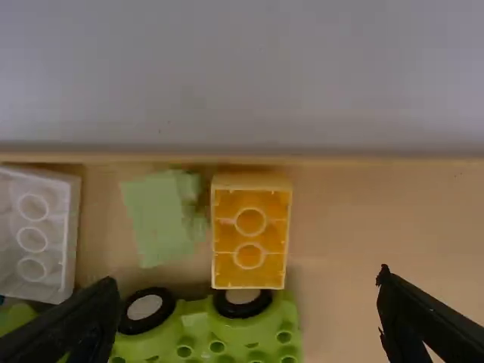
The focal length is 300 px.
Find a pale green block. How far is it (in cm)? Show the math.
Position in the image: (159, 215)
Opposite edges: (157, 172), (180, 260)
Size in the image = √((180 − 157)² + (260 − 172)²) = 91 px
Actual size ≈ 4.1 cm
Depth = focal length × actual size ÷ size in the image = 300 × 4.1 ÷ 91 = 13.5 cm
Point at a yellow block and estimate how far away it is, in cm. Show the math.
Position in the image: (249, 231)
Opposite edges: (251, 175), (251, 288)
Size in the image = 288 − 175 = 113 px
Actual size ≈ 5.0 cm
Depth = focal length × actual size ÷ size in the image = 300 × 5.0 ÷ 113 = 13.3 cm
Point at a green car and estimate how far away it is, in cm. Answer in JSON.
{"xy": [220, 336], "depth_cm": 13.8}
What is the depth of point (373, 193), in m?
0.144
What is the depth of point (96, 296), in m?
0.080
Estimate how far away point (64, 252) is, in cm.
13.5
